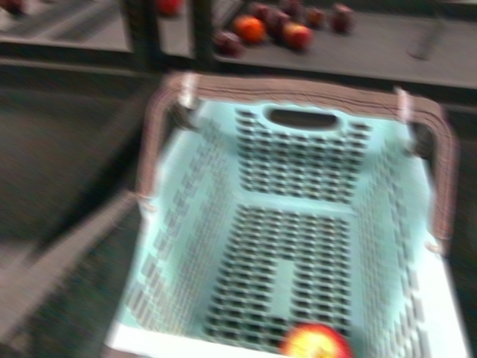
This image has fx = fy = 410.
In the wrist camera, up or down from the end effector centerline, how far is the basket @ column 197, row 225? 11.6 in down
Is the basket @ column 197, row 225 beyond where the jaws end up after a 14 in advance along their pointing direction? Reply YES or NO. NO
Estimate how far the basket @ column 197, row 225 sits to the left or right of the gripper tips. 3.7 in left
